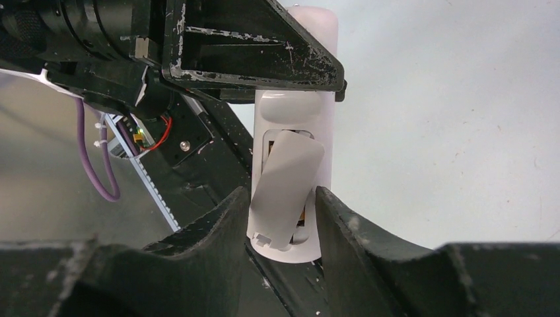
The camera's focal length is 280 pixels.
> Which lies at the greater depth: the spot at pixel 240,33 or the spot at pixel 352,305?
The spot at pixel 240,33.
> Along the viewing direction, how far away is the spot at pixel 392,117 in cm?
35.8 cm.
> Identify whichever of the spot at pixel 292,126 and the spot at pixel 87,100 lies farther from the camera.
The spot at pixel 87,100.
> How much distance separates the camera from the spot at pixel 179,174 in cm?
39.2 cm.
> What's the z-distance of the spot at pixel 211,175 from the camera in cm?
38.6 cm.
